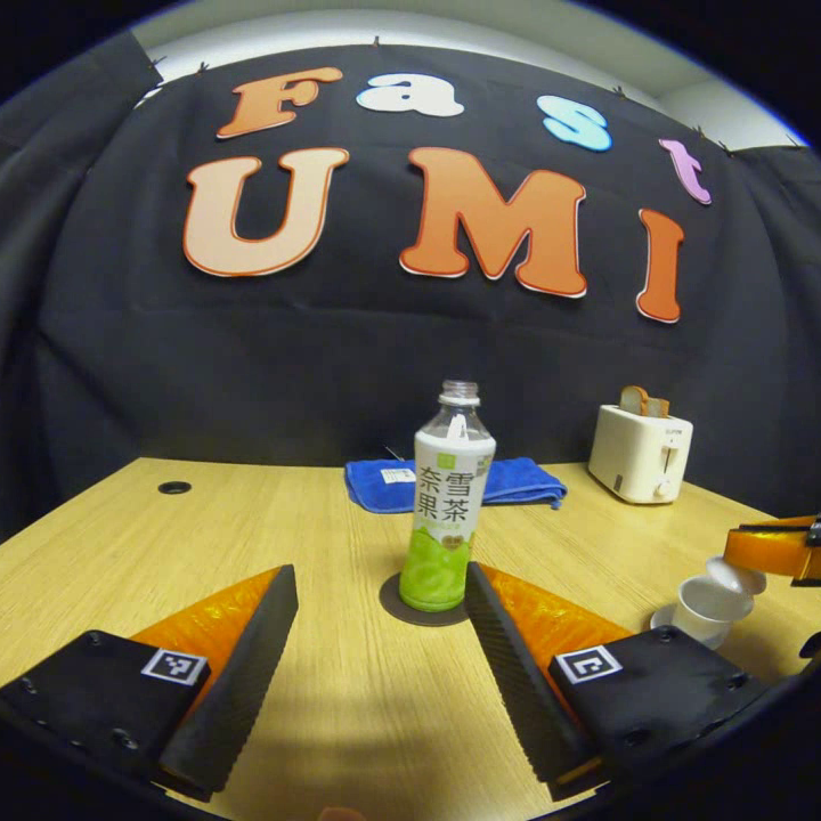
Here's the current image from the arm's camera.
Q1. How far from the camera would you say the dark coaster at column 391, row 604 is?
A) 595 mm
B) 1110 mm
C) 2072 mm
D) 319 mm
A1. D)

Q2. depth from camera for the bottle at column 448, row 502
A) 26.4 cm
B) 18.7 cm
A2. A)

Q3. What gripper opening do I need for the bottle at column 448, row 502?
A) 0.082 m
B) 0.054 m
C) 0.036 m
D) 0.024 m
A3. B)

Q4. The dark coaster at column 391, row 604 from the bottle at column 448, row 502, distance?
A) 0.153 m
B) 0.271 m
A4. A)

